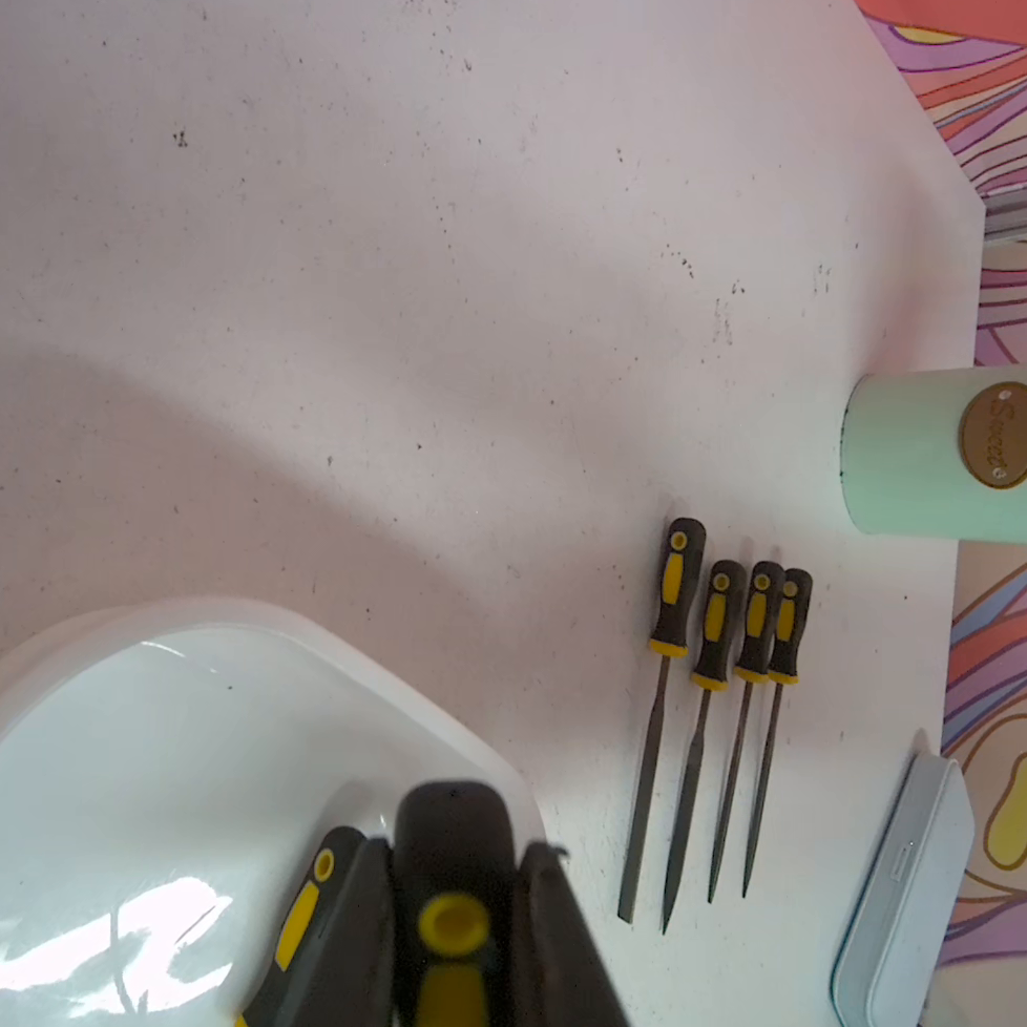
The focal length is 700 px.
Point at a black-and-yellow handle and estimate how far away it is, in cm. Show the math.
Position in the image: (687, 531)
Endpoints: (666, 656), (689, 518)
Span in pixels = √((689 - 666)² + (656 - 518)²) = 140 px
Real span ≈ 6.2 cm
Distance = focal length × real span / span in pixels = 700 × 6.2 / 140 = 31.0 cm
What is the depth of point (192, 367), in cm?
20.0
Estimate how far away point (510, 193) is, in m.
0.276
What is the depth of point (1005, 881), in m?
0.603
